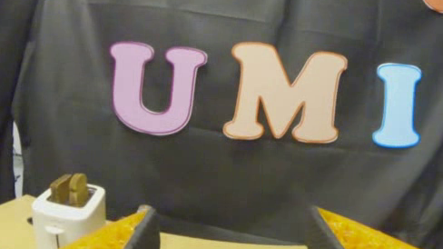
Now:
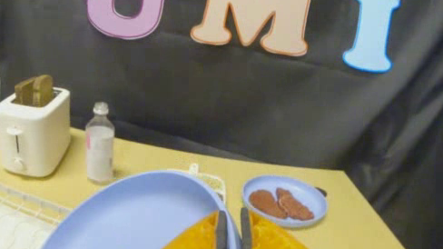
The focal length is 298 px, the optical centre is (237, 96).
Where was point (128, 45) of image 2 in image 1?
[159, 141]
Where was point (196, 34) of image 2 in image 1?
[228, 130]
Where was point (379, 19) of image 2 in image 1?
[404, 95]
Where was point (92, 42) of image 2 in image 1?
[121, 136]
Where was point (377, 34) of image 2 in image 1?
[403, 110]
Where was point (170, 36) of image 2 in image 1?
[201, 132]
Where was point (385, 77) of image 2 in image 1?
[414, 150]
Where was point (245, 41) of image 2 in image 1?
[277, 133]
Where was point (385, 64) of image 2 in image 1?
[413, 138]
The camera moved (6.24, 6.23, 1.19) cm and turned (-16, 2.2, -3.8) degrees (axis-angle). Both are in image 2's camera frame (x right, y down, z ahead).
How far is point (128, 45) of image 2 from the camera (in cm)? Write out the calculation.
Match in image 1: (159, 141)
Lens distortion: too large to triangulate
Depth by eye ~ 82.2 cm
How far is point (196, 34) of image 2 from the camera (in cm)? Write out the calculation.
Match in image 1: (228, 130)
Lens distortion: too large to triangulate
Depth by eye ~ 81.4 cm
